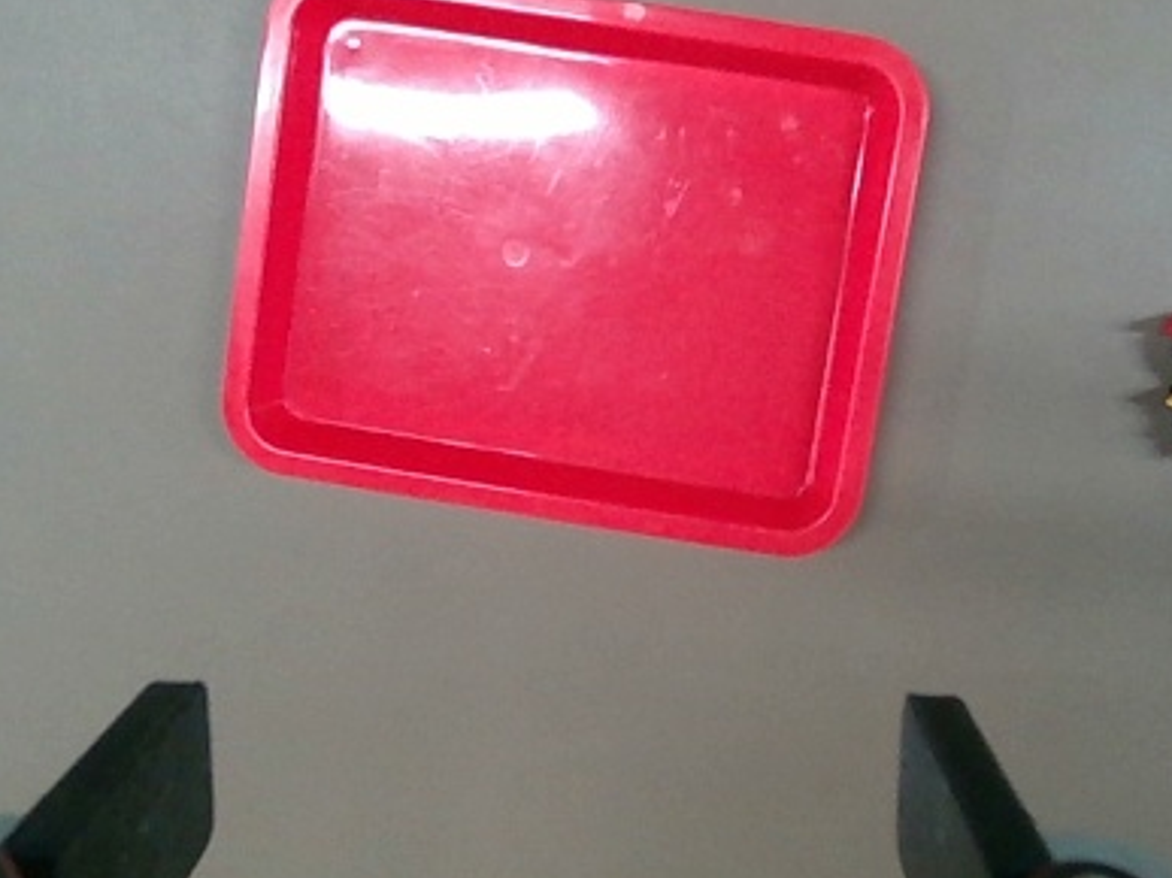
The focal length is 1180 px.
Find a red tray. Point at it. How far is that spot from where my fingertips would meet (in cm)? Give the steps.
Where the fingertips would meet: pixel (556, 762), depth ≈ 16.4 cm
Red tray: pixel (570, 258), depth ≈ 62.2 cm
Forward = object depth − fingertip depth = 62.2 − 16.4 = 45.8 cm
Right of the fingertips ≈ -2.1 cm
Down from the fingertips ≈ -9.4 cm
Straight-line distance = √(forward² + right² + down²) = √(45.8² + (-2.1)² + (-9.4)²) = 46.8 cm
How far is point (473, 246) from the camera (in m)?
0.624
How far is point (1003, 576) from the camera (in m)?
0.631
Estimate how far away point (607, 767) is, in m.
0.651
